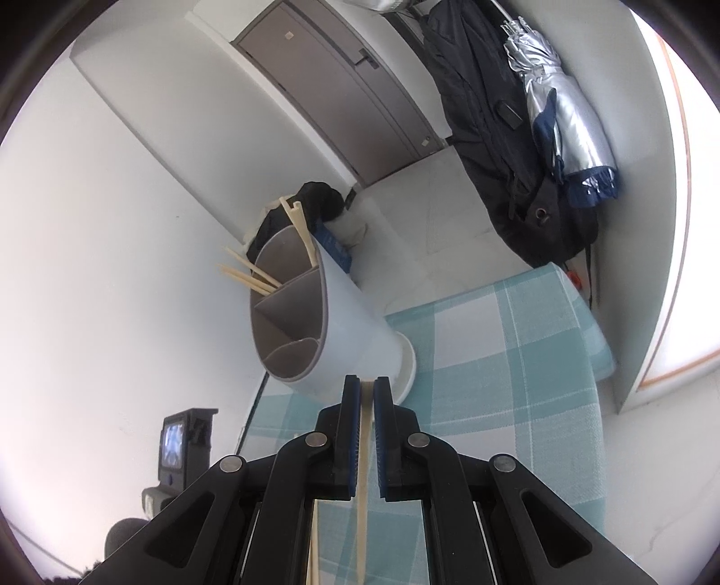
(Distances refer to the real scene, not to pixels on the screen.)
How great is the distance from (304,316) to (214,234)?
1.181 m

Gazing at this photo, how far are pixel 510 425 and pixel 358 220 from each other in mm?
1666

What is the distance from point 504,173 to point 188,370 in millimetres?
1156

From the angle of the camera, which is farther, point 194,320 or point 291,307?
point 194,320

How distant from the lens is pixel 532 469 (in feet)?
0.486

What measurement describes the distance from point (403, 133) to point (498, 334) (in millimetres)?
2312

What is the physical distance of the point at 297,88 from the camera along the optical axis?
68.41 inches

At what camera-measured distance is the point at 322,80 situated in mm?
1663

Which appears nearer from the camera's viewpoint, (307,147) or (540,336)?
(540,336)

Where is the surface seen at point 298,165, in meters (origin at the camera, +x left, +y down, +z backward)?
(0.528, -1.110, -1.846)

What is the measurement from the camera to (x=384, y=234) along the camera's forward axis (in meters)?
1.550

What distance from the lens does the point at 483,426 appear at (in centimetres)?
19.6

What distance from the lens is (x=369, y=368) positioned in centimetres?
23.1

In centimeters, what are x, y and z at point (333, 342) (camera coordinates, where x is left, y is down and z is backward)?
(2.6, 2.2, -20.4)

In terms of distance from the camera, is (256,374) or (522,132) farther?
(256,374)

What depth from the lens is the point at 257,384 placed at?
3.800 feet

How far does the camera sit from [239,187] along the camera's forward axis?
4.413 feet

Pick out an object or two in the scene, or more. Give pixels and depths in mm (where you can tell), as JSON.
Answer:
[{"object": "cream chopstick", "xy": [362, 495]}, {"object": "holder", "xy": [342, 324], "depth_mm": 209}, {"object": "dark coat", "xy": [495, 135], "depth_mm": 256}, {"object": "silver umbrella", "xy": [563, 113], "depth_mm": 165}, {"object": "grey door", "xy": [342, 90], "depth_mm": 1731}]
